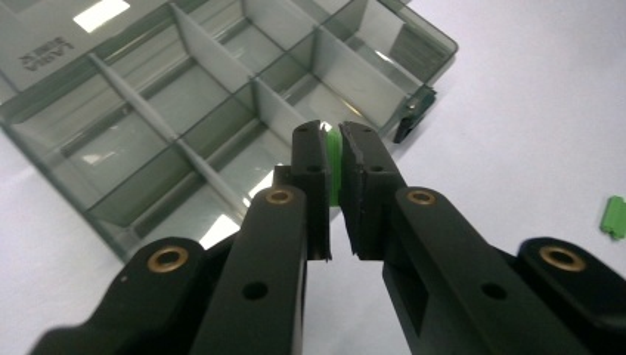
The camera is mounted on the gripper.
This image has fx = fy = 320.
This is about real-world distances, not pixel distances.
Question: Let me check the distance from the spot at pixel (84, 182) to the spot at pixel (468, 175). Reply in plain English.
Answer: Straight-line distance, the spot at pixel (84, 182) to the spot at pixel (468, 175): 22.4cm.

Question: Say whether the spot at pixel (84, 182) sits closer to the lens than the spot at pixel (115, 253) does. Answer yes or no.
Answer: No.

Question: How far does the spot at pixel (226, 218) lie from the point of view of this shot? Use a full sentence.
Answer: The picture puts the spot at pixel (226, 218) at a depth of 17.6cm.

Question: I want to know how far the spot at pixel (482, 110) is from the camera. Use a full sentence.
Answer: The estimated depth of the spot at pixel (482, 110) from the camera is 21.8cm.

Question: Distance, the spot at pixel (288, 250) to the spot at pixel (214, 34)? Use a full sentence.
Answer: The distance from the spot at pixel (288, 250) to the spot at pixel (214, 34) is 19.5cm.

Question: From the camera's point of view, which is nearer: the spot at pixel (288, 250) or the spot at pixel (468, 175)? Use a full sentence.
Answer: Of the spot at pixel (288, 250) and the spot at pixel (468, 175), the shallower in depth is the spot at pixel (288, 250).

